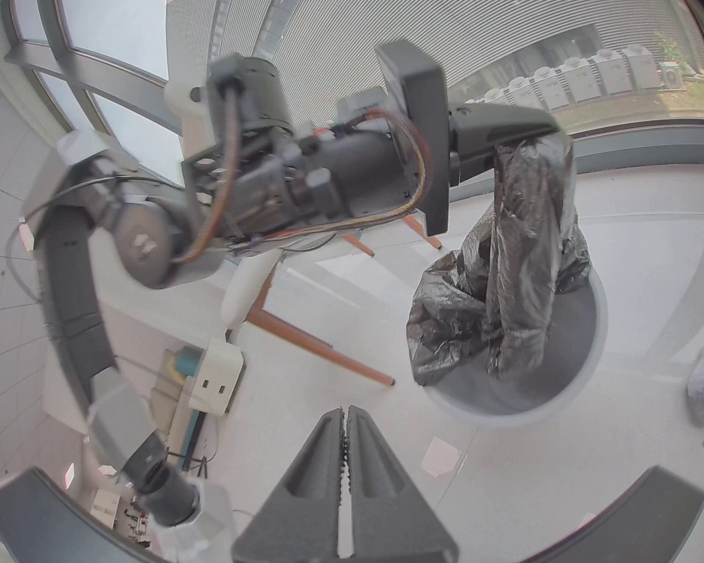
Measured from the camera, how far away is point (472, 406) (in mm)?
184

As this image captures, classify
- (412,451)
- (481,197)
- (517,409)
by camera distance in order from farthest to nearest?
(481,197) > (412,451) > (517,409)

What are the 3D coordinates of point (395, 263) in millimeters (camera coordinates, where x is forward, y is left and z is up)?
(799, -155, 63)

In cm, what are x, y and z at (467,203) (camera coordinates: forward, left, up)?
(64.0, -36.0, 24.4)

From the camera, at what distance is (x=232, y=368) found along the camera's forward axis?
5.293 feet

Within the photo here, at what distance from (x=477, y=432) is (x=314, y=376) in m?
0.663

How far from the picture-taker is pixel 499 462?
0.918ft

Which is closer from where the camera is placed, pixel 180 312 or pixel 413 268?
pixel 413 268

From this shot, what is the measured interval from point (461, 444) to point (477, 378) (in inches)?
10.63

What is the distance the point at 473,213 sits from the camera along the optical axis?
23.91 inches

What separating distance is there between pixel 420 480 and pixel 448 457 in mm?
84

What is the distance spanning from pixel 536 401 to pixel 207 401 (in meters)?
2.125

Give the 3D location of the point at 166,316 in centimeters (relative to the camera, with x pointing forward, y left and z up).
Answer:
(242.5, 245.3, -43.1)

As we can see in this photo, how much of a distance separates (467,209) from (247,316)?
26.02 inches

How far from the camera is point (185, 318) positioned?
2561mm

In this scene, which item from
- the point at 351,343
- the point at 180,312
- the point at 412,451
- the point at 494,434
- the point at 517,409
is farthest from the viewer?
the point at 180,312

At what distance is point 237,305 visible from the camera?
365 mm

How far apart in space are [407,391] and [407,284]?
0.323m

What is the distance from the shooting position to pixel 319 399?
2.511ft

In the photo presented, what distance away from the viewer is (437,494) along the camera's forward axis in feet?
1.051

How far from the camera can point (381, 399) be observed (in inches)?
22.04

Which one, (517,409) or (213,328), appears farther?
(213,328)

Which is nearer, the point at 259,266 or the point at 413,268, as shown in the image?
the point at 259,266
